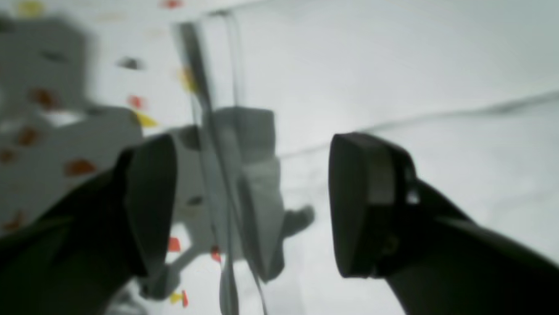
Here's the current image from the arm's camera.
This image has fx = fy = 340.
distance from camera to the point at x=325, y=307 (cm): 19.0
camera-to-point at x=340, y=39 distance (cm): 18.9
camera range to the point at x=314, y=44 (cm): 18.6
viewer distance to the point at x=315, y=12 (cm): 18.6
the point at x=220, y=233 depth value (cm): 17.7
